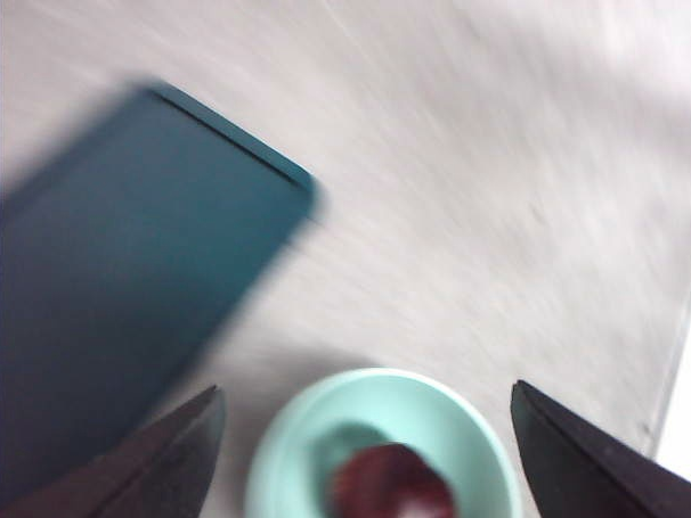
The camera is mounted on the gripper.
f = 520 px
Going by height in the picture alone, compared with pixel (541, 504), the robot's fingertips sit higher.
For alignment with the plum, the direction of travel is right.
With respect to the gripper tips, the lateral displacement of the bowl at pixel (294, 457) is 4 cm left.
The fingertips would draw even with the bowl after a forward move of 13 cm.
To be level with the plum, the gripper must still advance 8 cm.
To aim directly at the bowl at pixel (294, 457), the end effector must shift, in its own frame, down.
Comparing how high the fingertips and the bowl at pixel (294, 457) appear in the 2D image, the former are higher.
